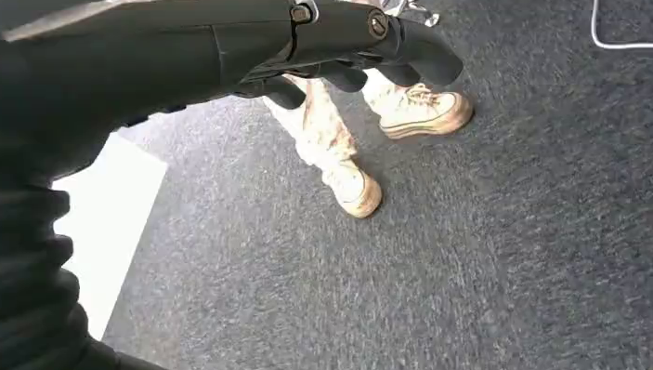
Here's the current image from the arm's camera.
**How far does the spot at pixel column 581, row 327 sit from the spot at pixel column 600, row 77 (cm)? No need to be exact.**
44 centimeters

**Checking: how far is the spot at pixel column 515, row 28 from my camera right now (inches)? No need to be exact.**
35 inches

